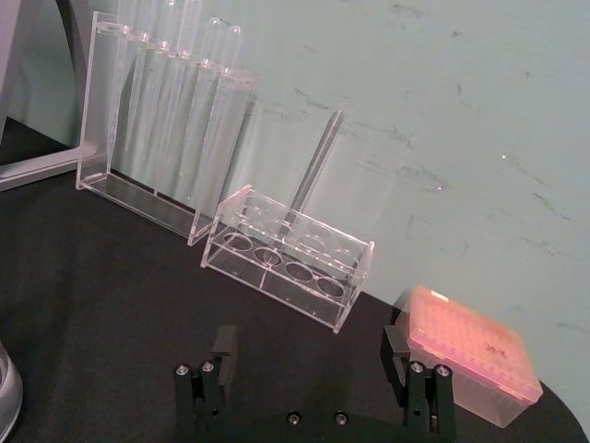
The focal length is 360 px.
1. Which is the far one, the spot at pixel <543, 112> or the spot at pixel <384, 246>? Answer in a sentence.
Between the spot at pixel <543, 112> and the spot at pixel <384, 246>, the more distant from the lens is the spot at pixel <384, 246>.
2. Please compute the straight-line distance between the spot at pixel <560, 251> and the spot at pixel <324, 170>. Answer in a sentence.
Measured point to point, the spot at pixel <560, 251> and the spot at pixel <324, 170> are 25.2 cm apart.
3. Along the viewing direction, how far away is the spot at pixel <560, 87>? Answer in a sentence.
The spot at pixel <560, 87> has a depth from the camera of 31.0 cm.
